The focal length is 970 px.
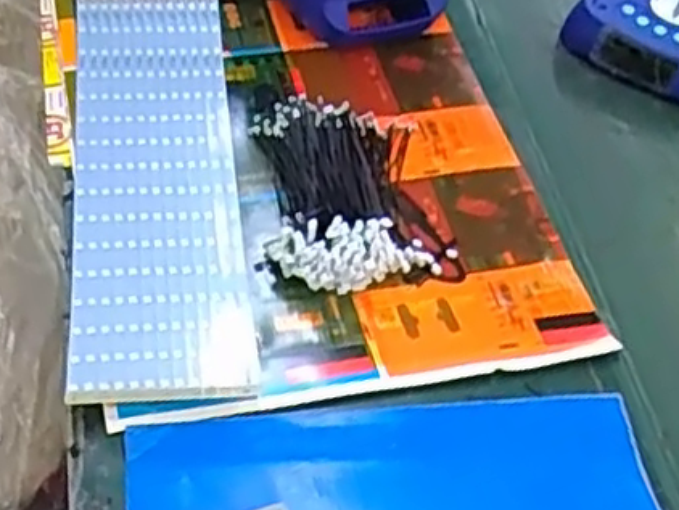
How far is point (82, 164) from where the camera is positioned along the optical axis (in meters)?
0.758

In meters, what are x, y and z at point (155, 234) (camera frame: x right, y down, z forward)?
(-0.142, -0.016, 0.735)

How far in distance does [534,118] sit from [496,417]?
31.9cm

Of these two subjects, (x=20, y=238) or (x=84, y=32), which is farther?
(x=20, y=238)

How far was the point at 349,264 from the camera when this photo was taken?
69.1 cm

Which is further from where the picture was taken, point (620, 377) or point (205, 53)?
point (205, 53)

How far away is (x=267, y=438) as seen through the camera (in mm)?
632

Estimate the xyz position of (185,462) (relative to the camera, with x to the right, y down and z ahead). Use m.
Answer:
(-0.100, 0.135, 0.619)

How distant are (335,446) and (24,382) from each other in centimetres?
47.2

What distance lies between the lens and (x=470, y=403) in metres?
0.668

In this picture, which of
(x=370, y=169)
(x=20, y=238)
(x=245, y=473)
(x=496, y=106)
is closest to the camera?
(x=245, y=473)

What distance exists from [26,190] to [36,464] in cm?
35.2

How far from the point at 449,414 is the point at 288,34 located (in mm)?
393

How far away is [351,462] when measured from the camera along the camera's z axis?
62.8 cm

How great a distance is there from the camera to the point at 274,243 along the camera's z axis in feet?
2.342

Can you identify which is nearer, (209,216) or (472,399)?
(472,399)

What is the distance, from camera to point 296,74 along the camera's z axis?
86.3 cm

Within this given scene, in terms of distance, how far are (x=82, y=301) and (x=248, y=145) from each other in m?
0.195

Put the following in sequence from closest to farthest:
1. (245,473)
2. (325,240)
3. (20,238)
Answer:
(245,473) → (325,240) → (20,238)

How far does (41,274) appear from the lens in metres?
1.056

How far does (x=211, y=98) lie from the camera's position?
0.827 metres

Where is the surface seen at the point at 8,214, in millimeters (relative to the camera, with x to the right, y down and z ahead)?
(-393, -48, 1120)

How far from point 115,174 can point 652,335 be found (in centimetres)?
42.1
